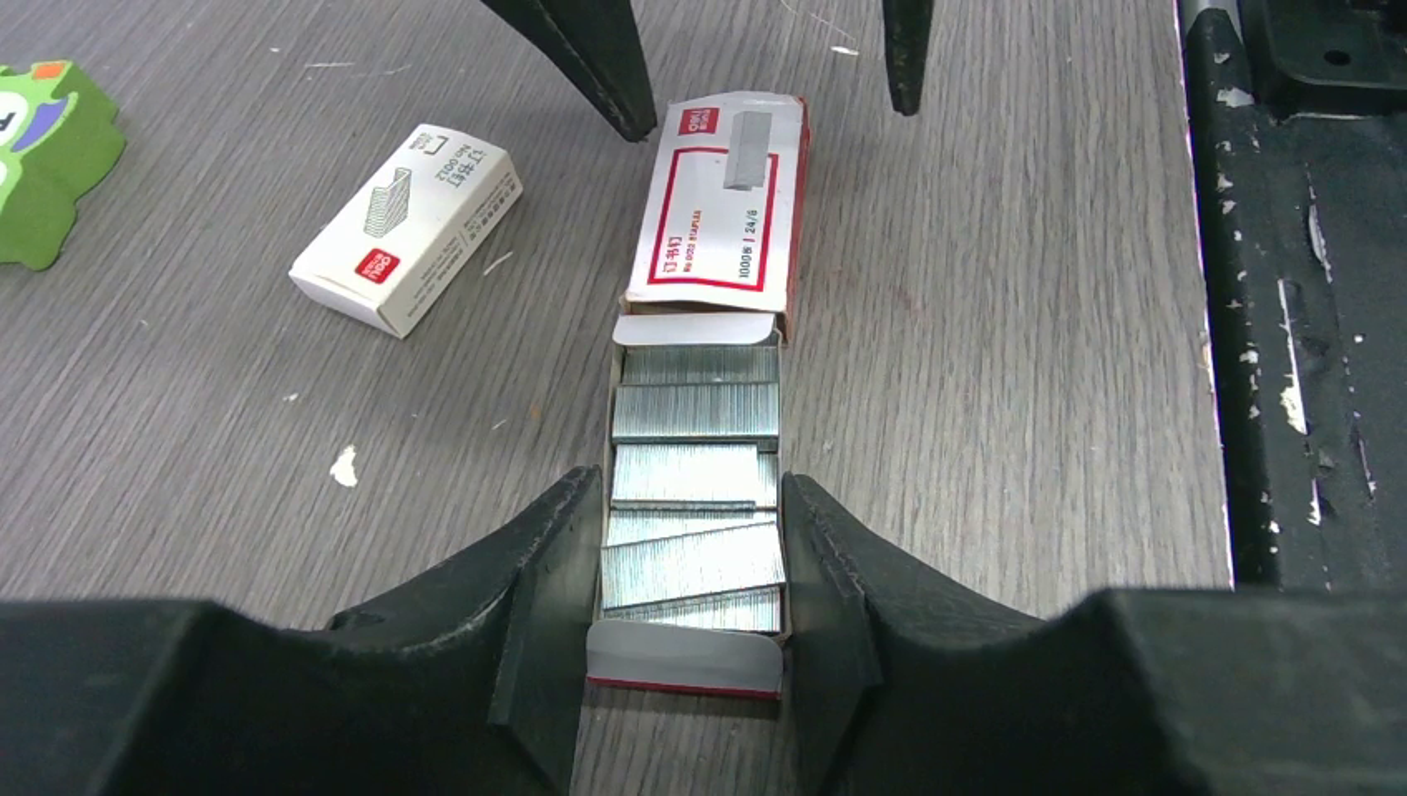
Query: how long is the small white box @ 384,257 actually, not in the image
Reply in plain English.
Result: The actual length of the small white box @ 384,257 is close to 2.3 inches.
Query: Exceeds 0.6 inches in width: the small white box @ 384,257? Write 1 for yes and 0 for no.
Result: 1
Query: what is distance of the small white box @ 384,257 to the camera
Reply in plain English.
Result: From the viewpoint of this photo, the small white box @ 384,257 is 6.9 inches away.
